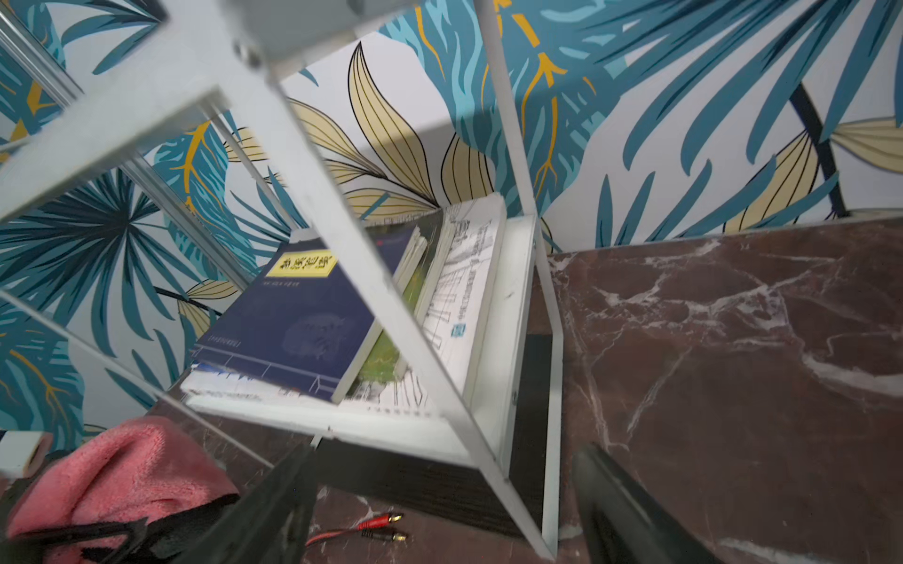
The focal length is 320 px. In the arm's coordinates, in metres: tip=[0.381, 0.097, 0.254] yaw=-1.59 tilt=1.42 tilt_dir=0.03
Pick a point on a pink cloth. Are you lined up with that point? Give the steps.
Pink cloth: at (139, 473)
Spot straight below the gripper: below the picture
Gap right in the picture ≈ -0.308 m
Gap up in the picture ≈ 0.078 m
Picture right, in the arm's axes = (cos(yaw), sin(yaw)) = (cos(-1.59), sin(-1.59)) = (-0.019, -1.000)
Picture up, in the arm's axes = (-sin(yaw), cos(yaw)) = (1.000, -0.019)
Move = gap right × picture right + gap up × picture up = -0.308 × (-0.019, -1.000) + 0.078 × (1.000, -0.019) = (0.084, 0.307) m
Goal = tip + move = (0.381, 0.097) + (0.084, 0.307) = (0.465, 0.404) m
Length of the move = √(0.084² + 0.307²) = 0.318 m
Lined up (within 0.02 m)? 0.318 ≥ 0.02, so no
